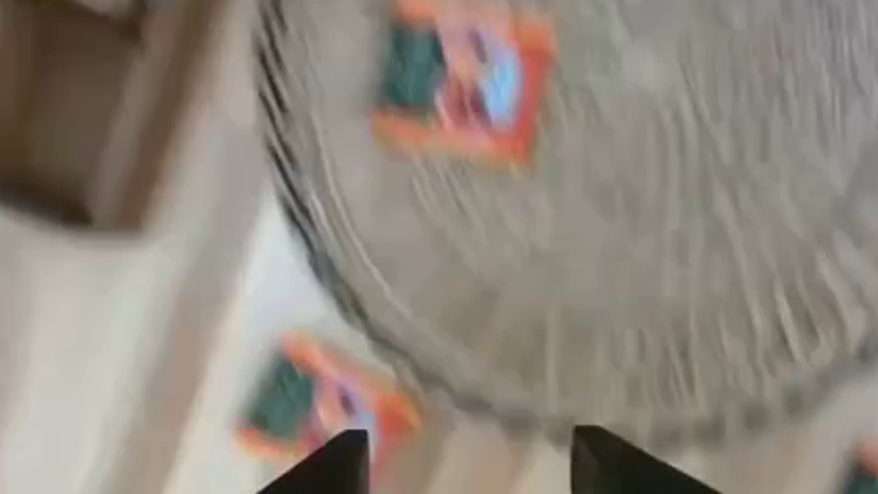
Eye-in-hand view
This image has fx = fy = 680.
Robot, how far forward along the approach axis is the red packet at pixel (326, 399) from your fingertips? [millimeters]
~221 mm
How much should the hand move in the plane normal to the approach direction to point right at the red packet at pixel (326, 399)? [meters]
0.055 m to the left / 0.090 m down
